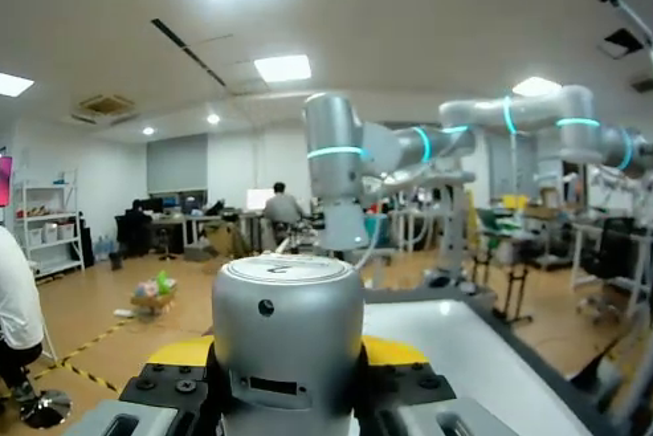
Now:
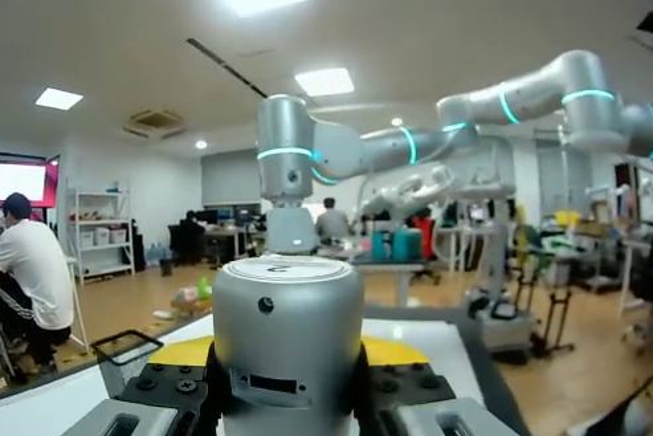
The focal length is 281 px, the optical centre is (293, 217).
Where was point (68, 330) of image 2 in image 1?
[39, 346]
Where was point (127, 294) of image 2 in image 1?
[80, 293]
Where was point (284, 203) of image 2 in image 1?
[340, 201]
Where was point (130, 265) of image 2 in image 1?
[79, 261]
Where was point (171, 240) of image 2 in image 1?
[118, 232]
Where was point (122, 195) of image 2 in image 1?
[69, 187]
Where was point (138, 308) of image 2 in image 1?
[94, 307]
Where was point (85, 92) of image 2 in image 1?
[37, 77]
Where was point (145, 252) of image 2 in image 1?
[93, 246]
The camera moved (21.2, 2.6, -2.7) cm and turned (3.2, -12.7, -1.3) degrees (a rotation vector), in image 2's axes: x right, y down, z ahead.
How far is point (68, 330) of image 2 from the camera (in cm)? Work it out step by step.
Same point in image 1: (39, 346)
Lens distortion: too large to triangulate
Depth by eye ≈ 110.7 cm
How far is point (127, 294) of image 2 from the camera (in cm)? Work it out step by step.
Same point in image 1: (80, 293)
Lens distortion: too large to triangulate
Depth by eye ≈ 317.6 cm
